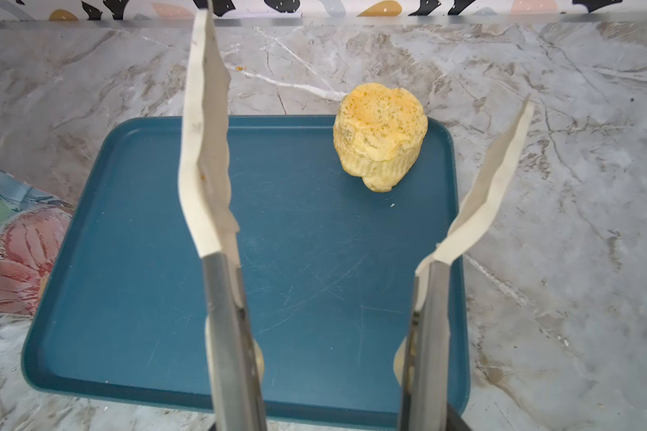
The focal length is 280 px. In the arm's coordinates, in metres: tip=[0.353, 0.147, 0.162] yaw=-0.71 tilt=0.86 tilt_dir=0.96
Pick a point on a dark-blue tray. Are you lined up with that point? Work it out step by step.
Dark-blue tray: at (335, 243)
Where the gripper would land if lowered vertically: (355, 387)
Error right in the picture ≈ -0.016 m
Error up in the picture ≈ 0.113 m
Picture right, in the arm's axes = (cos(yaw), sin(yaw)) = (cos(-0.71), sin(-0.71)) = (0.758, -0.652)
Picture up, in the arm's axes = (-sin(yaw), cos(yaw)) = (0.652, 0.758)
Move = error right × picture right + error up × picture up = -0.016 × (0.758, -0.652) + 0.113 × (0.652, 0.758) = (0.062, 0.096) m
Goal = tip + move = (0.353, 0.147) + (0.062, 0.096) = (0.415, 0.243) m
Distance to move = √(0.062² + 0.096²) = 0.114 m
Lined up (within 0.02 m)? 0.114 ≥ 0.02, so no
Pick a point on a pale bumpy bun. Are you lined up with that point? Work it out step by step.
Pale bumpy bun: at (382, 122)
Where the gripper would land if lowered vertically: (355, 387)
Error right in the picture ≈ 0.032 m
Error up in the picture ≈ 0.195 m
Picture right, in the arm's axes = (cos(yaw), sin(yaw)) = (cos(-0.71), sin(-0.71)) = (0.758, -0.652)
Picture up, in the arm's axes = (-sin(yaw), cos(yaw)) = (0.652, 0.758)
Move = error right × picture right + error up × picture up = 0.032 × (0.758, -0.652) + 0.195 × (0.652, 0.758) = (0.151, 0.127) m
Goal = tip + move = (0.353, 0.147) + (0.151, 0.127) = (0.504, 0.274) m
Distance to move = √(0.151² + 0.127²) = 0.197 m
Lined up (within 0.02 m)? 0.197 ≥ 0.02, so no
